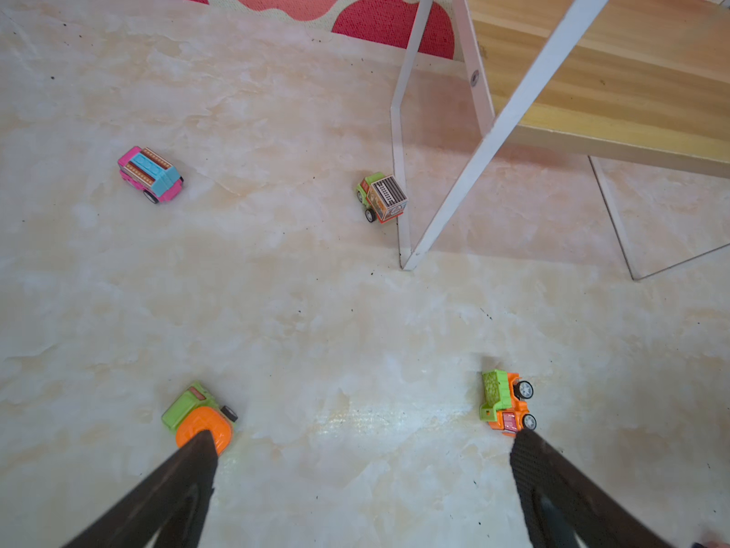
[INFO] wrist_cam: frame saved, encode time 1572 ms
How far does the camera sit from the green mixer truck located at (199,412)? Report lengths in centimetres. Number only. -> 19.0
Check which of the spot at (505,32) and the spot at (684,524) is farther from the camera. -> spot at (684,524)
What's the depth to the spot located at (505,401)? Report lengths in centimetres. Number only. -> 24.3
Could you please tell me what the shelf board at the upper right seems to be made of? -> Wood
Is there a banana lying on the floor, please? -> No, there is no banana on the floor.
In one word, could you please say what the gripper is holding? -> Nothing
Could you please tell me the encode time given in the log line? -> 1572 ms
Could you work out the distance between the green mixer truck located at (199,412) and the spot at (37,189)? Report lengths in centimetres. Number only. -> 23.1
